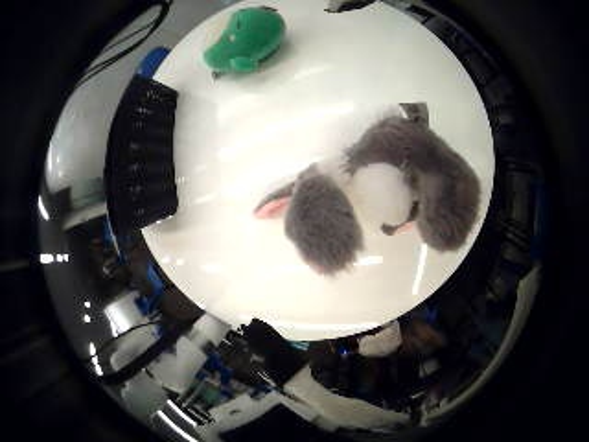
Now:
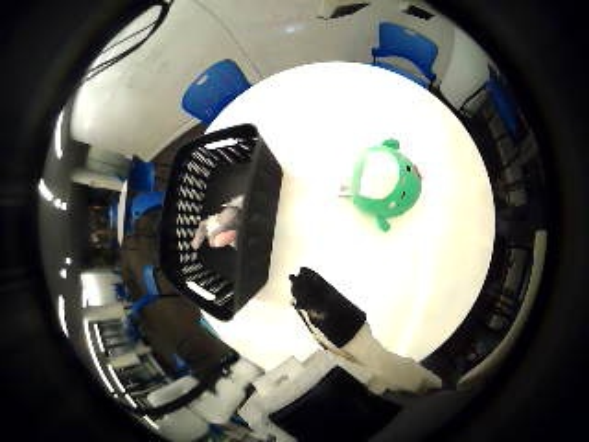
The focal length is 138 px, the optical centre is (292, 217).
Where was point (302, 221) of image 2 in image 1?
[189, 121]
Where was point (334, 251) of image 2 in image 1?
[216, 130]
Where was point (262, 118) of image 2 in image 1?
[170, 71]
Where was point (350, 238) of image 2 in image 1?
[229, 107]
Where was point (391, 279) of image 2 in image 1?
[297, 131]
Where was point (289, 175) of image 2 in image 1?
[182, 93]
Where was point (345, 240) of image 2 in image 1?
[224, 112]
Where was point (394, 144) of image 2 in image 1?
out of view
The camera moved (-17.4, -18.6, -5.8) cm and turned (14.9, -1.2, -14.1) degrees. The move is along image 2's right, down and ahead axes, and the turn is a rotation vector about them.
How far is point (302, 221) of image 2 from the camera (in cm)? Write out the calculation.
Match in image 1: (189, 121)
Lens distortion: too large to triangulate
Depth ≈ 30.3 cm
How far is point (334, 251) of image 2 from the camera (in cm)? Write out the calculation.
Match in image 1: (216, 130)
Lens distortion: too large to triangulate
Depth ≈ 27.6 cm
